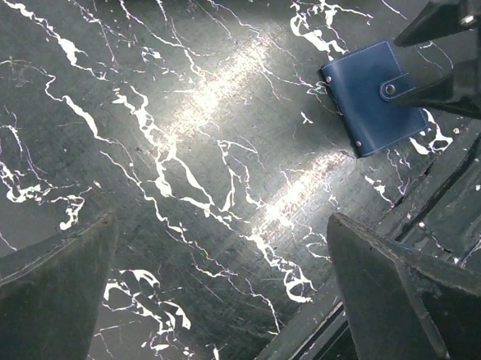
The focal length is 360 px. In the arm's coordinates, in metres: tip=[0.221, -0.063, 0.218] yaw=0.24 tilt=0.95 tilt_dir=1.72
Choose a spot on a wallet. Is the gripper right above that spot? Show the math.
Wallet: pixel (366, 79)
Going straight down, the gripper lands at: (196, 209)
Error right in the image ≈ 0.169 m
Error up in the image ≈ 0.132 m
Image right, in the arm's axes = (cos(yaw), sin(yaw)) = (cos(0.24), sin(0.24)) = (0.971, 0.238)
Image up, in the arm's axes = (-sin(yaw), cos(yaw)) = (-0.238, 0.971)
Move = error right * image right + error up * image up = 0.169 * (0.971, 0.238) + 0.132 * (-0.238, 0.971) = (0.133, 0.168) m
Goal = tip + move = (0.221, -0.063) + (0.133, 0.168) = (0.354, 0.105) m
Length of the move = sqrt(0.133^2 + 0.168^2) = 0.214 m
Lined up (within 0.02 m)? 0.214 >= 0.02, so no
